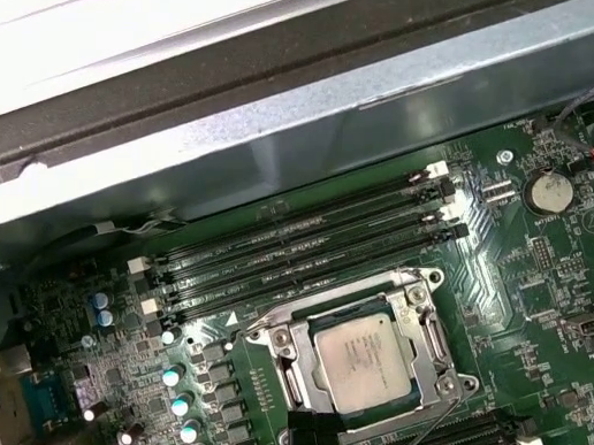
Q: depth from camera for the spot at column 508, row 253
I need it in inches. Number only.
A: 9.0
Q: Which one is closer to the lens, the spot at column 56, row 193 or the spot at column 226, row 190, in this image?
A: spot at column 56, row 193
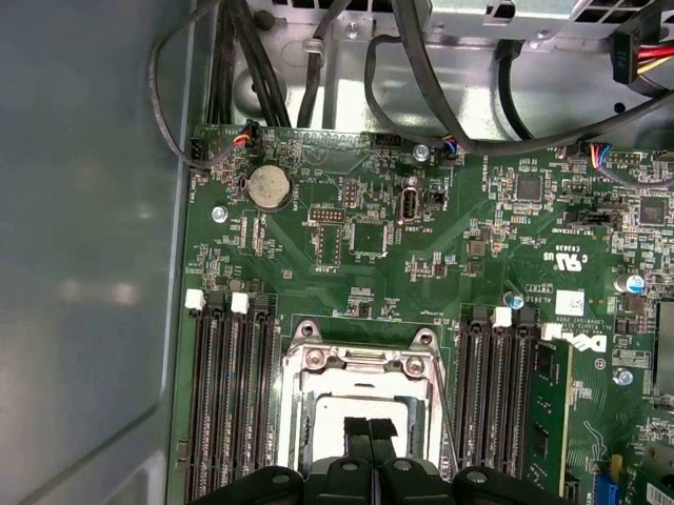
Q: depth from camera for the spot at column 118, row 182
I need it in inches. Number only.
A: 5.8
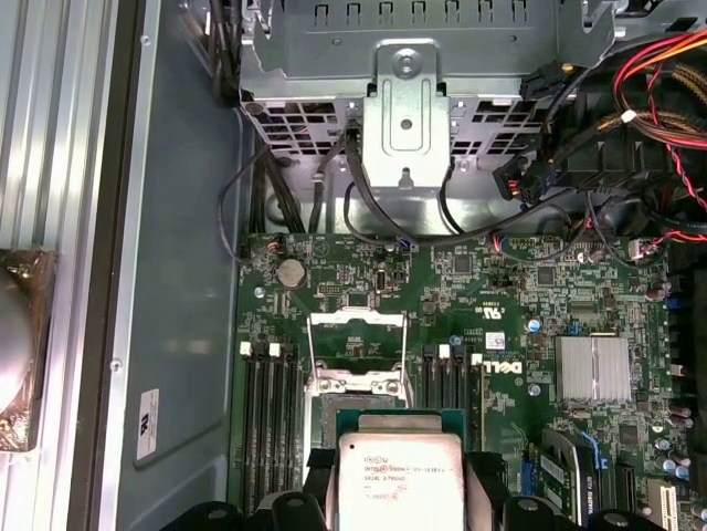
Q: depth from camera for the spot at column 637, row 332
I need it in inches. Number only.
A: 11.7
